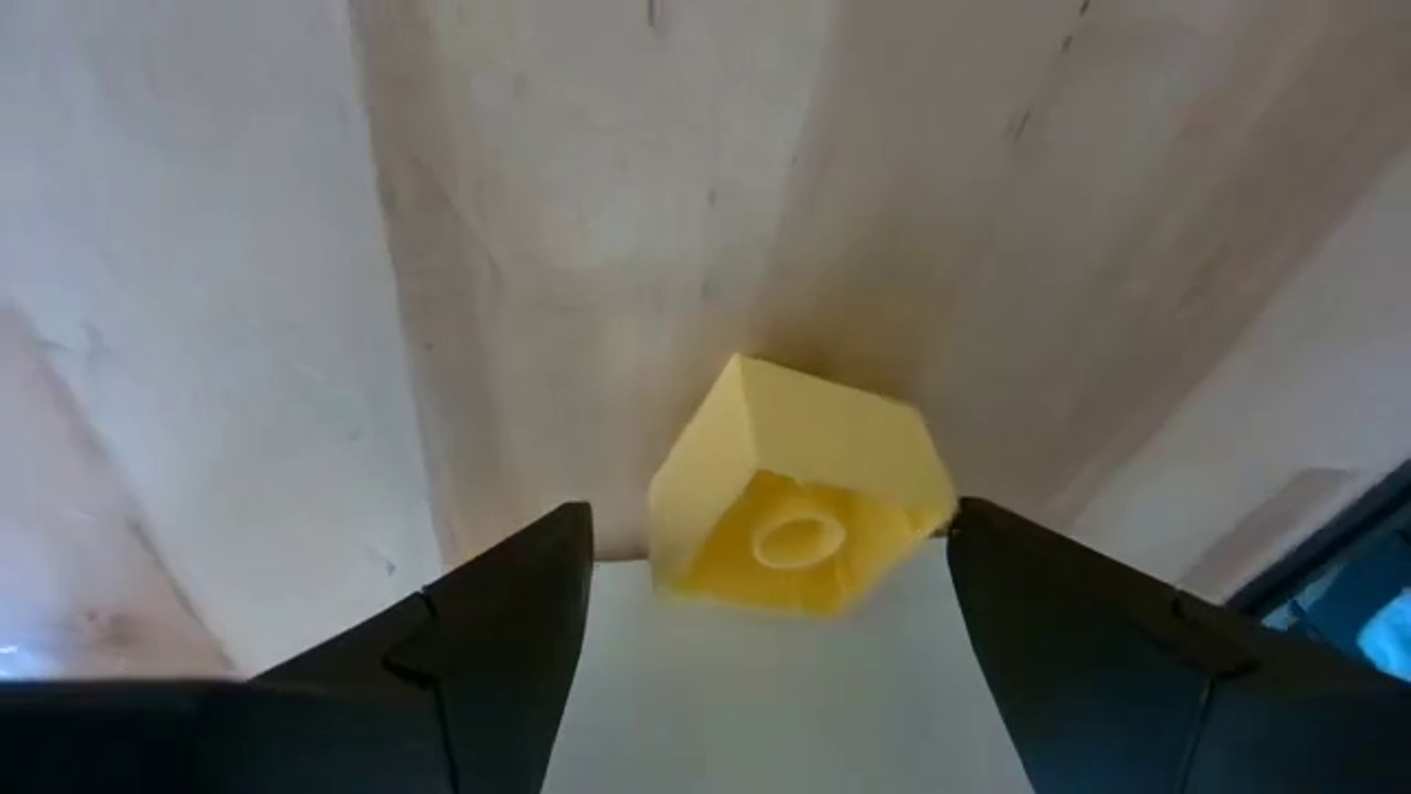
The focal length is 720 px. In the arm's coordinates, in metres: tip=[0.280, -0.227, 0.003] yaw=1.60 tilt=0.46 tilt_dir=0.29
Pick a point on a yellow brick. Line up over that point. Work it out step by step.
Yellow brick: at (799, 486)
Going straight down, the gripper lands at: (777, 528)
Offset right in the picture: about 0.001 m
Offset up in the picture: about 0.014 m
Picture right, in the arm's axes = (cos(yaw), sin(yaw)) = (cos(1.60), sin(1.60)) = (-0.029, 1.000)
Picture up, in the arm's axes = (-sin(yaw), cos(yaw)) = (-1.000, -0.029)
Move = offset right * picture right + offset up * picture up = 0.001 * (-0.029, 1.000) + 0.014 * (-1.000, -0.029) = (-0.014, 0.001) m
New position = tip + move = (0.280, -0.227) + (-0.014, 0.001) = (0.266, -0.226) m
Length of the move = sqrt((-0.014)^2 + 0.001^2) = 0.014 m
Lined up before moving (within 0.02 m)? 0.014 < 0.02, so yes
